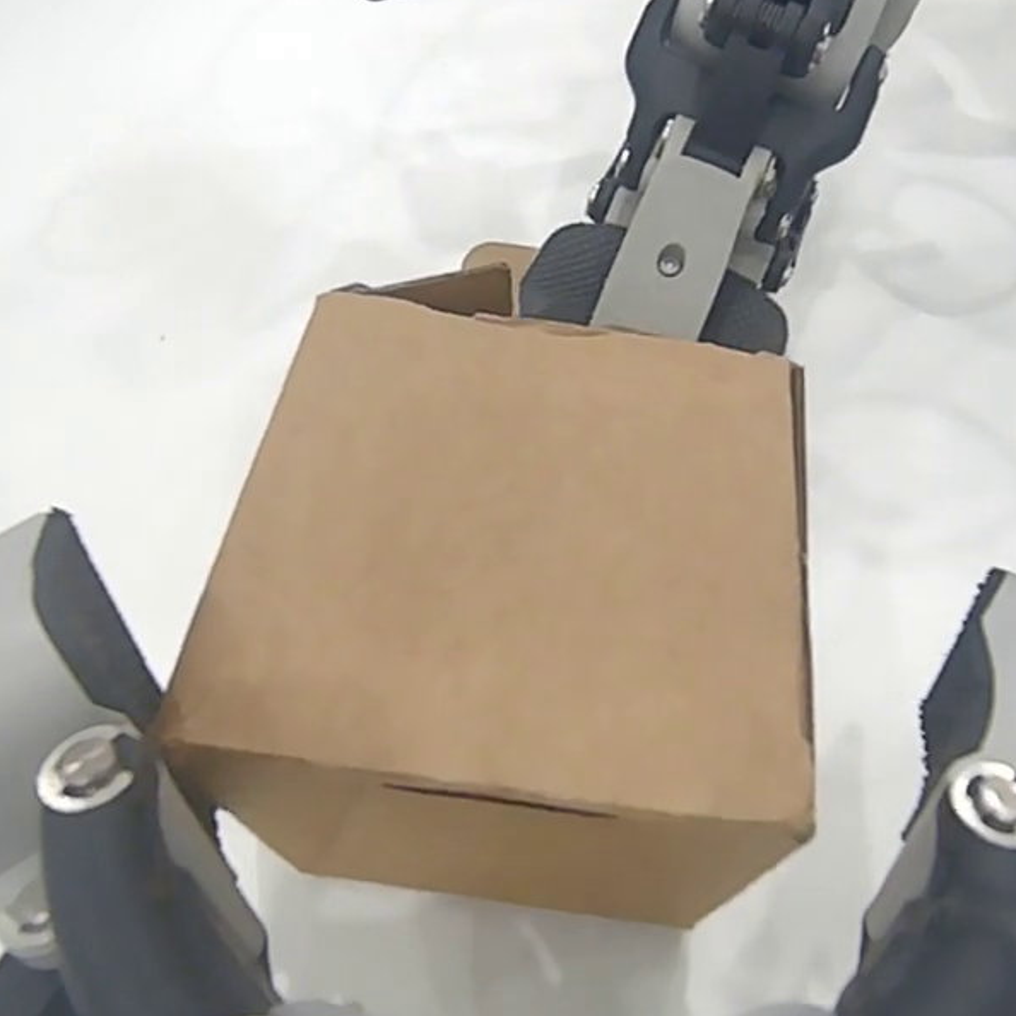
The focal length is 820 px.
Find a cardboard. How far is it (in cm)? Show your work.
Position in the image: (502, 628)
Endpoints: (236, 507), (810, 709)
Apparent size = √((810 - 236)² + (709 - 507)²) = 609 px
Physical size ≈ 8.3 cm
Distance from the camera = focal length × physical size / apparent size = 820 × 8.3 / 609 = 11.2 cm
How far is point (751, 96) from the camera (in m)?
0.15
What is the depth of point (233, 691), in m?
0.10
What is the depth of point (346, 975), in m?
0.16
